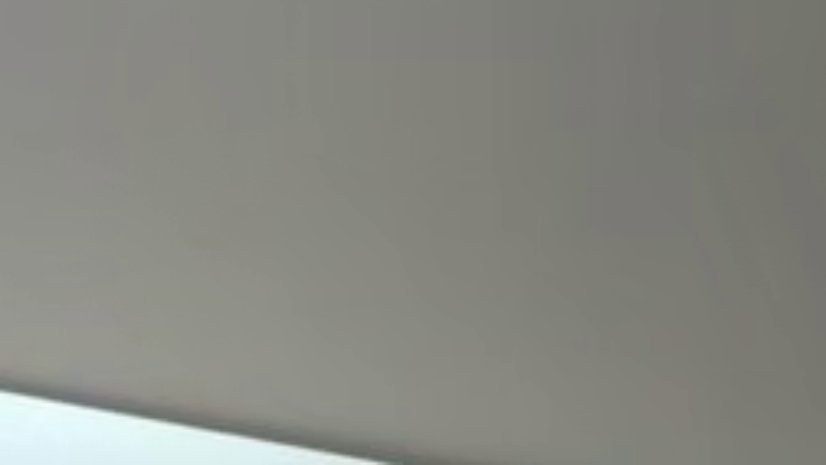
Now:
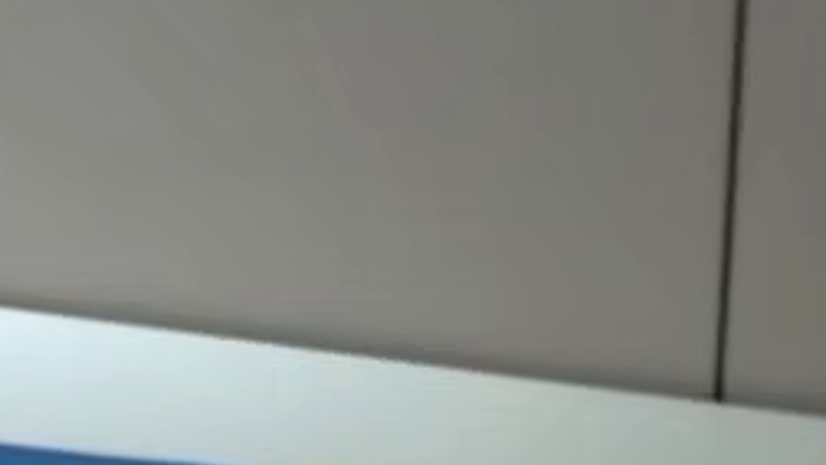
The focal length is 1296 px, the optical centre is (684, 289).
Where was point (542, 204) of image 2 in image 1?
[749, 349]
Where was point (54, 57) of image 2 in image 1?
[269, 186]
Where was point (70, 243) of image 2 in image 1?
[272, 367]
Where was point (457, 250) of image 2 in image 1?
[658, 391]
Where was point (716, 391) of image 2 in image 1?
out of view
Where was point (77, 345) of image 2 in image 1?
out of view
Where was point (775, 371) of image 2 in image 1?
out of view
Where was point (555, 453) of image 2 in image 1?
out of view
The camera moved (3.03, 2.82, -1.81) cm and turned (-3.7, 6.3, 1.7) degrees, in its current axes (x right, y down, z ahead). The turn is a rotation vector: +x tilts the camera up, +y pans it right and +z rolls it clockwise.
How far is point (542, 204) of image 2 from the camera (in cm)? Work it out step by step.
Match in image 1: (749, 349)
Lens distortion: small
Without the rotation = (749, 349) rotated by (3.7, -6.3, -1.7) degrees = (607, 265)
Parallax in x = 607 - 542 = 65 px
Pixels from centre = 607 - 684 = -77 px
Depth = (focal length * move right - pixels from centre * move ahead) / parallax = (1296 * 3.03 - (-77) * (-1.81)) / 65 = (3926.88 - 139.37) / 65 = 3787.51 / 65 = 58.3 cm
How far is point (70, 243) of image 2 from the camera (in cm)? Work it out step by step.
Match in image 1: (272, 367)
Lens distortion: small
Without the rotation = (272, 367) rotated by (3.7, -6.3, -1.7) degrees = (111, 300)
Parallax in y = 300 - 243 = 57 px
Pixels from centre = 300 - 289 = 11 px
Depth = (focal length * move down - pixels from centre * move ahead) / parallax = (1296 * 2.82 - 11 * (-1.81)) / 57 = (3654.72 - (-19.91)) / 57 = 3674.63 / 57 = 64.5 cm
